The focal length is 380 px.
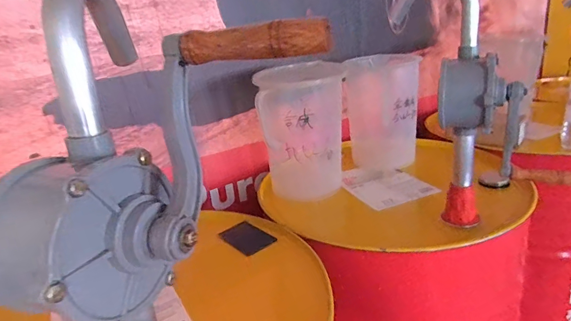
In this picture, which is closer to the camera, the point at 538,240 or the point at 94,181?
the point at 94,181

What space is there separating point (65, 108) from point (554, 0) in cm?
219.1

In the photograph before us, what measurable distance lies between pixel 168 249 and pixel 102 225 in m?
0.04

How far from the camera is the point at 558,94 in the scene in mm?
1699

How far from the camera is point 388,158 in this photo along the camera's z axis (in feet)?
3.27

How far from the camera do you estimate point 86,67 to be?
257mm

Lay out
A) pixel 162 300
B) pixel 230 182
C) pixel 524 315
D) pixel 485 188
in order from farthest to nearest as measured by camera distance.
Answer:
pixel 524 315, pixel 230 182, pixel 485 188, pixel 162 300

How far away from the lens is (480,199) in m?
0.82

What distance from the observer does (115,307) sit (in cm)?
25.0

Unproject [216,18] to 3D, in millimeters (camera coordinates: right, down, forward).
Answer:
(-158, -328, 872)

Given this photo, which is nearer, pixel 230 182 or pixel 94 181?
pixel 94 181

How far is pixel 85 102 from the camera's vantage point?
25.9cm

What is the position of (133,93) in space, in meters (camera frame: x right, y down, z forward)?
(-0.321, -0.142, 0.802)

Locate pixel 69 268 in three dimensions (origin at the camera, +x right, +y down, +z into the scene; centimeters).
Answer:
(-12.4, 6.2, 21.8)

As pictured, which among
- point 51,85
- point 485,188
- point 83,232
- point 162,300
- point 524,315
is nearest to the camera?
point 83,232

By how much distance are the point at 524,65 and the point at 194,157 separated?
1238mm

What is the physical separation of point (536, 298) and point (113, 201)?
1.26 metres

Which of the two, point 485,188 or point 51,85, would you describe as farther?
point 485,188

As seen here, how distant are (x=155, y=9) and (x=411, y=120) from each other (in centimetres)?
63.4

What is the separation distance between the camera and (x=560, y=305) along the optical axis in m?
1.07

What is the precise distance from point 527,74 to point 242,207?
0.98m

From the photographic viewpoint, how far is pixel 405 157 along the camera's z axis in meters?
0.98

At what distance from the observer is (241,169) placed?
0.99 m
